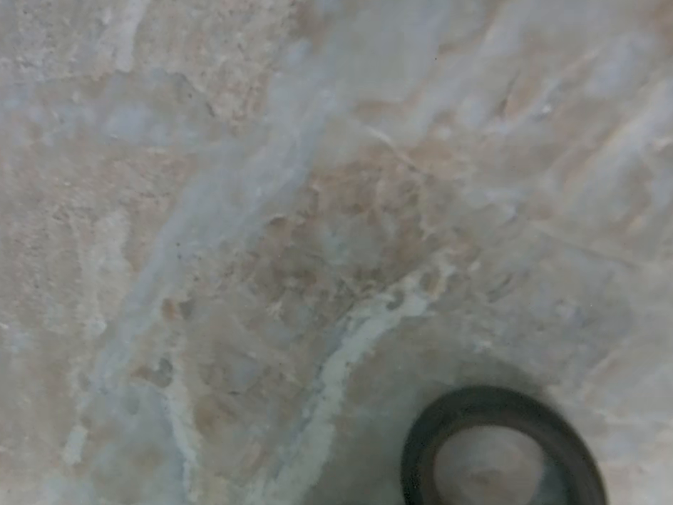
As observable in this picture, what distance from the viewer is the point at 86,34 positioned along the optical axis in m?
0.112

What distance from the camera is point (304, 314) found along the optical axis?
98mm

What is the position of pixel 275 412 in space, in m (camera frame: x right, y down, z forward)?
(-0.013, 0.032, 0.098)

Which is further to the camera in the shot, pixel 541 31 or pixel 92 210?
pixel 92 210

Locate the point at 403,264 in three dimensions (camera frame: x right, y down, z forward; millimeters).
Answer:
(12, 3, 94)

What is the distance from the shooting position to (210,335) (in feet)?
0.336

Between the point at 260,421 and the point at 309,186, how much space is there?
0.047 meters

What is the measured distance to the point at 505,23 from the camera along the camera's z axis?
9.2 centimetres

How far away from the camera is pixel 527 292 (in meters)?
0.088

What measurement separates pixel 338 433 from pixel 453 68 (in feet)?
0.226

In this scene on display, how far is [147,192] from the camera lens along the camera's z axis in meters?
0.107

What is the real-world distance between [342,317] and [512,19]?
58 millimetres

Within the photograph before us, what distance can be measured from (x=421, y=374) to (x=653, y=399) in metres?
0.038

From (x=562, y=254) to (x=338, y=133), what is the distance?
0.151 feet

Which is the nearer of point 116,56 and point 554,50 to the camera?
point 554,50

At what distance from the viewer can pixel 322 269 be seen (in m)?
0.097

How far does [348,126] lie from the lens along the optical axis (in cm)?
9.7

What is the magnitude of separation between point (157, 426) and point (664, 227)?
0.106 m

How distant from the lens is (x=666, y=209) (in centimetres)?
8.4

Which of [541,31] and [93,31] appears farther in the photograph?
[93,31]

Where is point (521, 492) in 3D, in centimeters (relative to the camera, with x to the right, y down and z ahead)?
(3.4, 4.1, 8.6)
